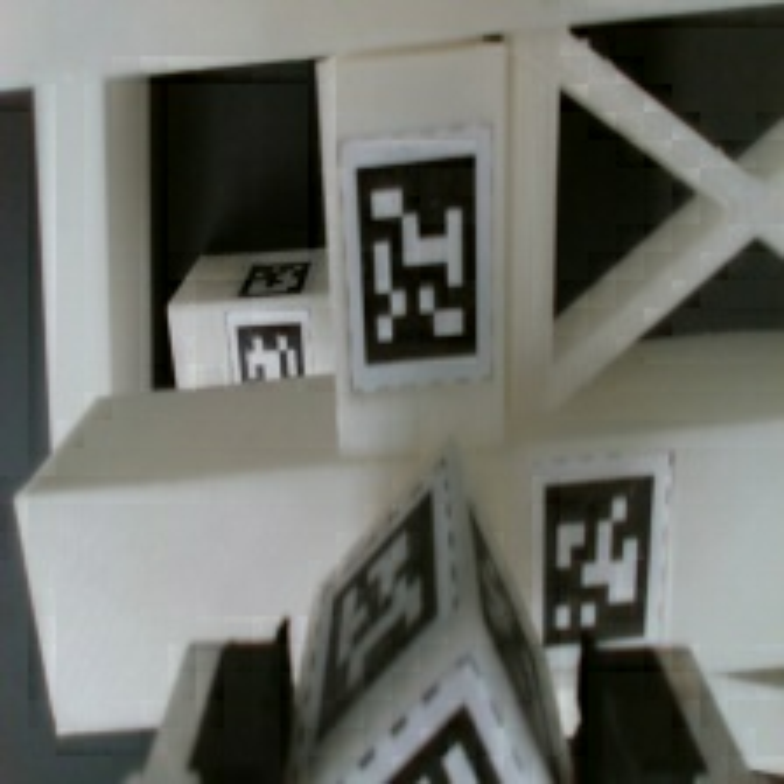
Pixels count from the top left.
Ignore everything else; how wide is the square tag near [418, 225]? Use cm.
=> 2.4 cm
